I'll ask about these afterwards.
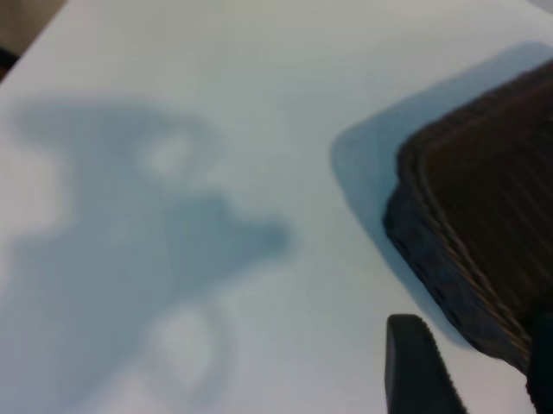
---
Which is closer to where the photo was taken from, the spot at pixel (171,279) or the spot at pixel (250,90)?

spot at pixel (171,279)

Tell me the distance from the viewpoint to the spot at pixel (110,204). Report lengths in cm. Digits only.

42.8

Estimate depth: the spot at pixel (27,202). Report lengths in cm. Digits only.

42.4

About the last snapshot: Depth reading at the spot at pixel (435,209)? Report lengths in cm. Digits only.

34.5

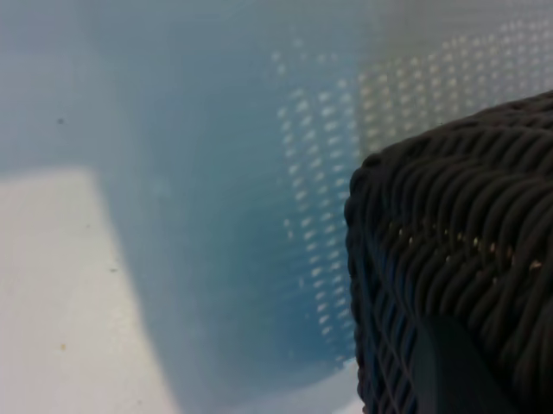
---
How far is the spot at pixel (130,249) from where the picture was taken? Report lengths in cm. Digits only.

17.2

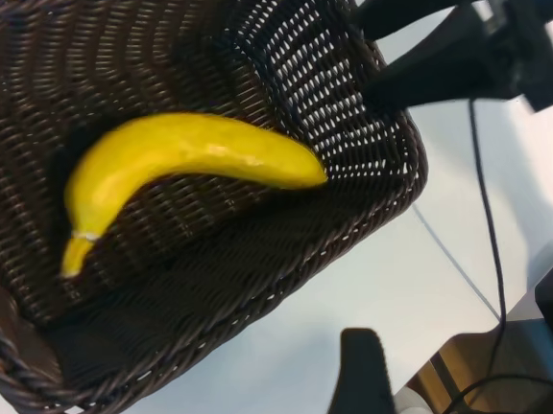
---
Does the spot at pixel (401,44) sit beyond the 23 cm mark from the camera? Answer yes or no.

yes

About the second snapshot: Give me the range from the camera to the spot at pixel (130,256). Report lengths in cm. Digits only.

17.2

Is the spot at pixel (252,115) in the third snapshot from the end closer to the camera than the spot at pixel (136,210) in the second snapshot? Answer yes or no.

no

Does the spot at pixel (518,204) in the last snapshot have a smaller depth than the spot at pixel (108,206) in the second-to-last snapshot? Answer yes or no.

no

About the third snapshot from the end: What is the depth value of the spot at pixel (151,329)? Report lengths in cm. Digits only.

38.5

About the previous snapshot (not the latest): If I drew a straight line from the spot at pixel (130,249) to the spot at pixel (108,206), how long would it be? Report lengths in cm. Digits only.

1.9

